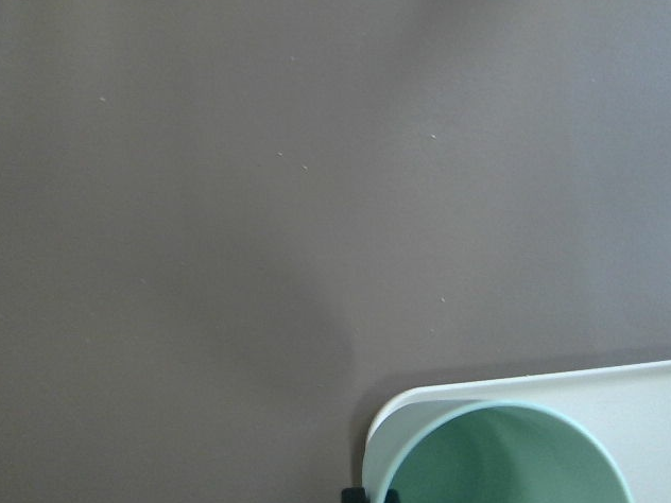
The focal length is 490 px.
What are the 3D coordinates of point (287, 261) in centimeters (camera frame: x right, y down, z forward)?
(-2.9, 0.6, 29.2)

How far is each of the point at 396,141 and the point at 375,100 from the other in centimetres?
3.0

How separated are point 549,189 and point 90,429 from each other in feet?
1.021

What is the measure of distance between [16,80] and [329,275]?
0.214 meters

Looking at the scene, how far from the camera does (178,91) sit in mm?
298

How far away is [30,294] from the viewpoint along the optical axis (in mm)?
267

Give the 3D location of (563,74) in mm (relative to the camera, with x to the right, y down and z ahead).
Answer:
(158, -123, 344)

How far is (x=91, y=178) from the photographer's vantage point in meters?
0.282

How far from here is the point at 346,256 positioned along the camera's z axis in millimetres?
299

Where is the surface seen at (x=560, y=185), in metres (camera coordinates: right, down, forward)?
(0.150, -0.044, 0.330)

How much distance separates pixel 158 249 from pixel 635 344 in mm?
305

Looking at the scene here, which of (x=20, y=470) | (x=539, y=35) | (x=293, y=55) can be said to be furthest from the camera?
(x=539, y=35)

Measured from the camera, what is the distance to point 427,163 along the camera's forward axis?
1.039ft

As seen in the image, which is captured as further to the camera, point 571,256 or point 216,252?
point 571,256

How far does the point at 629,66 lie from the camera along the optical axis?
1.163ft

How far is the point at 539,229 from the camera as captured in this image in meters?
0.322

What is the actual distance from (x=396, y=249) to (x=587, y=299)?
13.1 cm

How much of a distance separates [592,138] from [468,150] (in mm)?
92

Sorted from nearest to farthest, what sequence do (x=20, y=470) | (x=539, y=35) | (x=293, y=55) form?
(x=20, y=470), (x=293, y=55), (x=539, y=35)

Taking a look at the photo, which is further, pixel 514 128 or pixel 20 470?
pixel 514 128

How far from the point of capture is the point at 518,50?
1.120 ft

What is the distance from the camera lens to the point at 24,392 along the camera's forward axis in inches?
10.19

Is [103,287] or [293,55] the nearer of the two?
[103,287]
